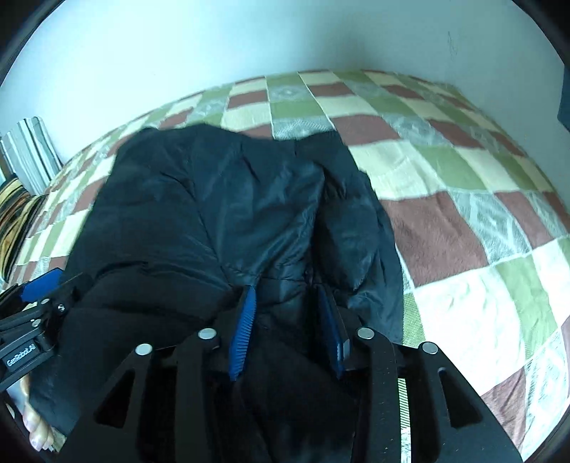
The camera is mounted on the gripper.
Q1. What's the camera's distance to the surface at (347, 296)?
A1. Approx. 11.1 centimeters.

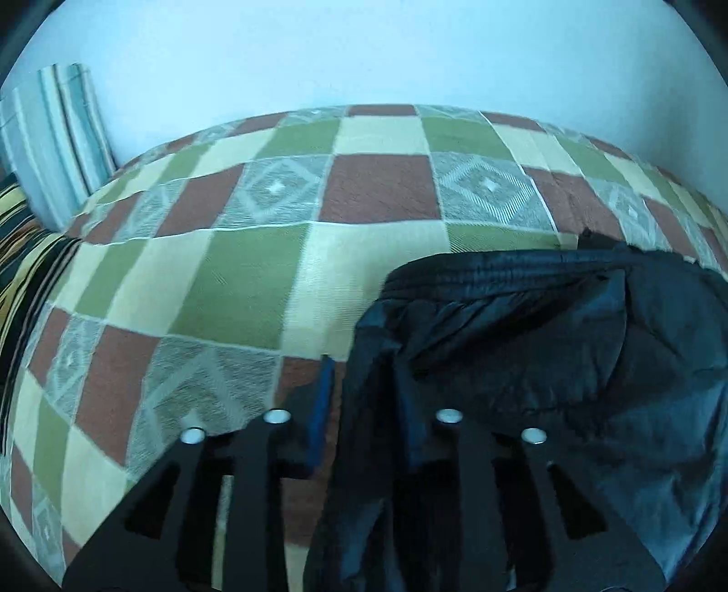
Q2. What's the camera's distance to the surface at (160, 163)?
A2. Approx. 36.0 centimeters.

